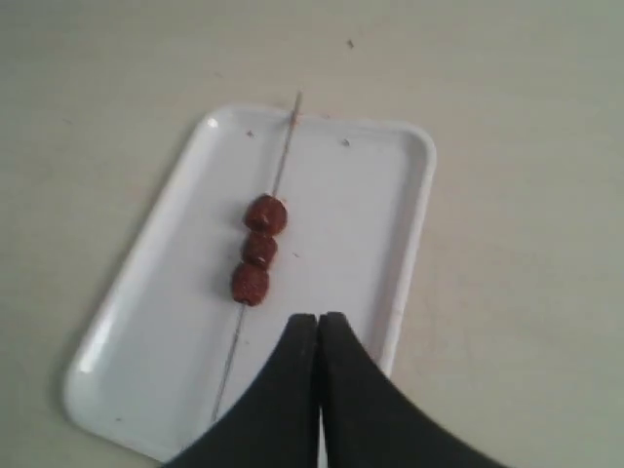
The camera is 0.288 m above the table.
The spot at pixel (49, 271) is 0.000 m above the table.
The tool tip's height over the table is 0.170 m.
